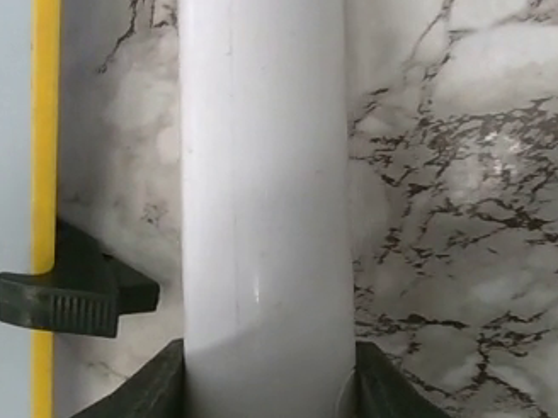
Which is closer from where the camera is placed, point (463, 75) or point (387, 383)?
point (387, 383)

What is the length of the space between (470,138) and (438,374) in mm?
54

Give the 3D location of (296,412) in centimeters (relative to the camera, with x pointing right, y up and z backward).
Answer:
(0.3, -3.6, -11.4)

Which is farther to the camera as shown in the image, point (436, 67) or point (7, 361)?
point (7, 361)

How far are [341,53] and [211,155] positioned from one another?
0.113 feet

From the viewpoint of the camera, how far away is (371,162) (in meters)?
0.149

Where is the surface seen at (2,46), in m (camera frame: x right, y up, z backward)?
(-0.062, 0.036, -0.155)

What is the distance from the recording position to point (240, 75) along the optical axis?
0.397 ft

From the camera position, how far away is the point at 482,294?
0.140 meters

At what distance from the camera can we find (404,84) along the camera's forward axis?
14.2 centimetres

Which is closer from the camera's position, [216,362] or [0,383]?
[216,362]

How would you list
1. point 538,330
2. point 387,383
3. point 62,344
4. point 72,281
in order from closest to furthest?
point 387,383 < point 538,330 < point 72,281 < point 62,344

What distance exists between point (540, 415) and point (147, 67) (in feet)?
0.424

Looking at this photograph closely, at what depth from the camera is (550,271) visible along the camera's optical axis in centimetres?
13.1

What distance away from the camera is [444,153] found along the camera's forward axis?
0.139 m

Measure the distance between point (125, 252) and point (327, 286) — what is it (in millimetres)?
96

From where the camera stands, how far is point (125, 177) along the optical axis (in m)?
0.194

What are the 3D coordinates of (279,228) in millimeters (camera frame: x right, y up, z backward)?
(0, -4, -117)

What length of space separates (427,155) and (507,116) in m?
0.018

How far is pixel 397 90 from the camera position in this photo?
14.3 cm

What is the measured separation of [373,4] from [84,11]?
0.088 m

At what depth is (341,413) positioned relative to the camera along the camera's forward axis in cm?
11.9

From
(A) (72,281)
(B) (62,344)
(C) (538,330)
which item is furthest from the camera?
(B) (62,344)
